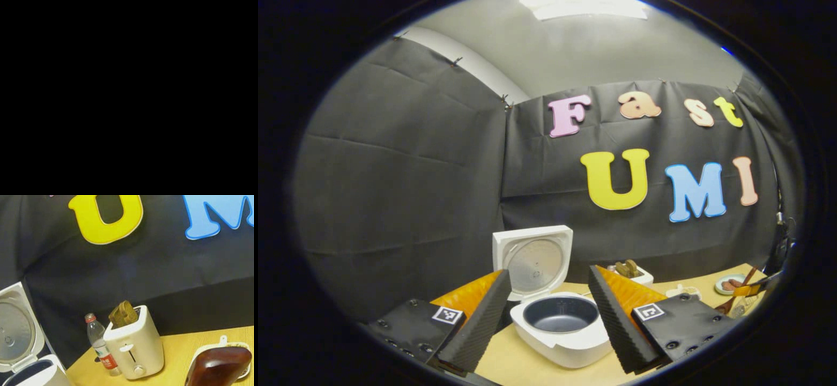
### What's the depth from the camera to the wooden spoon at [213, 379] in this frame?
approximately 7.1 centimeters

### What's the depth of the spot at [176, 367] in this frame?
approximately 49.1 centimeters

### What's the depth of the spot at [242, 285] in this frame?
approximately 52.8 centimeters

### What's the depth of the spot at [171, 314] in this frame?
approximately 68.2 centimeters

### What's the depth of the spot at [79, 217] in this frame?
approximately 75.1 centimeters

